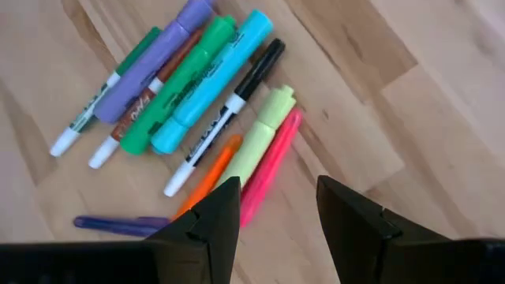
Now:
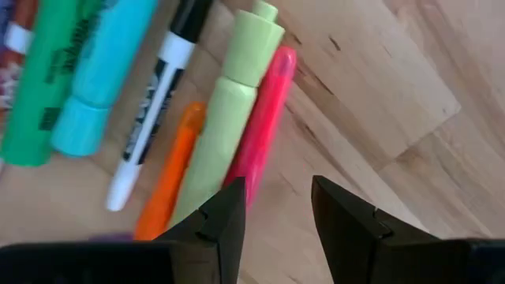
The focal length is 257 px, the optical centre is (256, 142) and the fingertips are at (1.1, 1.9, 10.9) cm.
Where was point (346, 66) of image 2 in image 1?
[332, 128]
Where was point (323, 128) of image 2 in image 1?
[314, 164]
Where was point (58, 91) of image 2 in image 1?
[166, 114]
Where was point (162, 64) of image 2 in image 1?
[225, 108]
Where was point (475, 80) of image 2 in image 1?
[413, 149]
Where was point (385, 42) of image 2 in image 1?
[356, 117]
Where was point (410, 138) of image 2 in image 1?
[372, 182]
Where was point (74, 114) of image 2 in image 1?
[169, 126]
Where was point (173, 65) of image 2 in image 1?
[231, 110]
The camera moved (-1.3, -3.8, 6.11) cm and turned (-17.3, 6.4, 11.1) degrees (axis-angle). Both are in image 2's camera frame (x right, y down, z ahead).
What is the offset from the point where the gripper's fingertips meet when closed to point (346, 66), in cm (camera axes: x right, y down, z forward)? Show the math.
Match in image 1: (332, 128)
Lens distortion: small
With the camera's turn undone = (332, 128) rotated by (17.3, -6.4, -11.1) degrees = (294, 36)
Disparity in x = 294 − 346 = -52 px
Pixels from centre = 294 − 256 = 38 px
Depth = (focal length × move right − pixels from centre × move ahead) / disparity = (257 × (-1.3) − 38 × 6.11) / (-52) = (-334.1 − 232.18) / (-52) = -566.28 / (-52) = 10.9 cm
Right of the camera = (x − centre x) × depth / focal length = (346 − 256) × 10.9 / 257 = 3.8 cm
Down from the camera = (y − centre y) × depth / focal length = (66 − 142) × 10.9 / 257 = -3.2 cm
Offset = (right, down, depth) − fingertips = (3.8, -3.2, 10.9) − (1.1, 1.9, 10.9) = (2.7, -5.1, 0.0) cm
Is that point where the fingertips would close? no
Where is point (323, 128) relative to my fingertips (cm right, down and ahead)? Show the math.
Match in image 1: (314, 164)
Lens distortion: small
With the camera's turn undone = (314, 164) rotated by (17.3, -6.4, -11.1) degrees = (281, 77)
Disparity in y = 77 − 128 = -51 px
Pixels from centre = 77 − 142 = -65 px
Depth = (focal length × move down − pixels from centre × move ahead) / disparity = (257 × (-3.8) − (-65) × 6.11) / (-51) = (-976.6 − (-397.15)) / (-51) = -579.45 / (-51) = 11.4 cm
Right of the camera = (x − centre x) × depth / focal length = (323 − 256) × 11.4 / 257 = 3.0 cm
Down from the camera = (y − centre y) × depth / focal length = (128 − 142) × 11.4 / 257 = -0.6 cm
Offset = (right, down, depth) − fingertips = (3.0, -0.6, 11.4) − (1.1, 1.9, 10.9) = (1.9, -2.5, 0.5) cm
Is that point where the fingertips would close? no
